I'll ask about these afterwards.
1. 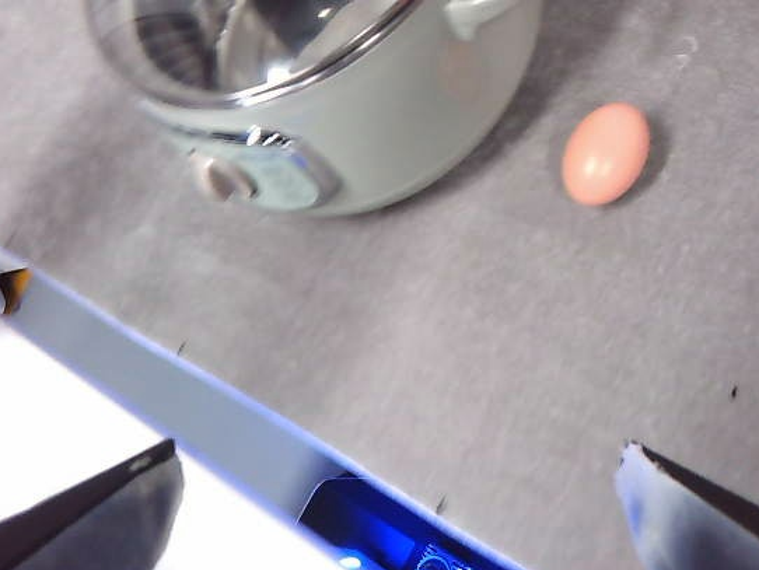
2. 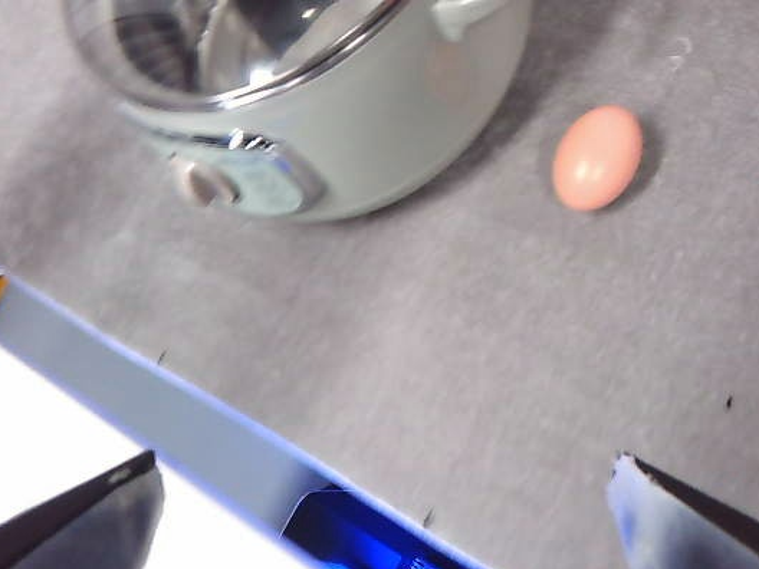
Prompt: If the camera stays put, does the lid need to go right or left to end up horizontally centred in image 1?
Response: right

